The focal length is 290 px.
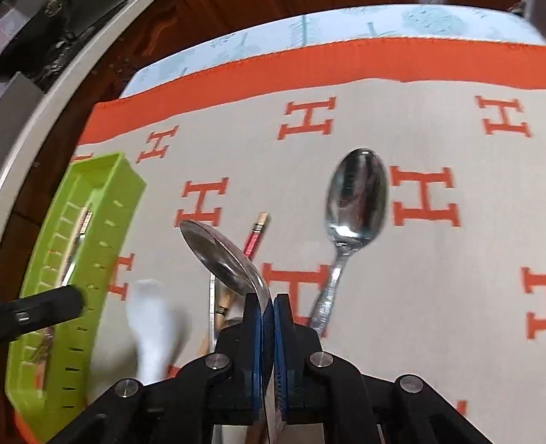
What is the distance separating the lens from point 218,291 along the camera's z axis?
0.624ft

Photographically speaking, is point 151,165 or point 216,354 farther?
point 151,165

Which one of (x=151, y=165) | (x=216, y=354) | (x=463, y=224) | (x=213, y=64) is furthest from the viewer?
(x=213, y=64)

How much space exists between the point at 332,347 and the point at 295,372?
90 mm

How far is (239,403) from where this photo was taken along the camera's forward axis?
0.063 meters

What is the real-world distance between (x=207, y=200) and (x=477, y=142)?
0.724 feet

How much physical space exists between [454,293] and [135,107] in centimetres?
43.6

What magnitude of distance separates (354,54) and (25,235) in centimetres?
56.2

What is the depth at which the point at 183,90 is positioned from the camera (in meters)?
0.337

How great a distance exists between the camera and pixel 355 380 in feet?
0.223

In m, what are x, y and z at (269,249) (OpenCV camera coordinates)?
(-0.002, 0.019, 0.196)

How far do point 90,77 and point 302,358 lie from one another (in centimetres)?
66.5

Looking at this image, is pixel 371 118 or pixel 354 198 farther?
pixel 371 118

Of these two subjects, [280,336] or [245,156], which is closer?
[280,336]

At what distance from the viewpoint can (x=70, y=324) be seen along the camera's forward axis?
7.60 inches

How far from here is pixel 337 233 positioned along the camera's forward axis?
172 millimetres

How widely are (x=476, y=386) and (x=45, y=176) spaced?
63.2 centimetres

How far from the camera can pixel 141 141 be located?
1.056 ft

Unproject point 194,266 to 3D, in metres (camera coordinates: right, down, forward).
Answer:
(-0.059, 0.034, 0.213)

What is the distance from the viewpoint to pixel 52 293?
0.118 m

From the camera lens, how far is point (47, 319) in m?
0.111

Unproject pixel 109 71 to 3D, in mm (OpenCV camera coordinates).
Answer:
(-371, -349, 523)

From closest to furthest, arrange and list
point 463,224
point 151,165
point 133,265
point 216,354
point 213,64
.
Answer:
point 216,354
point 463,224
point 133,265
point 151,165
point 213,64
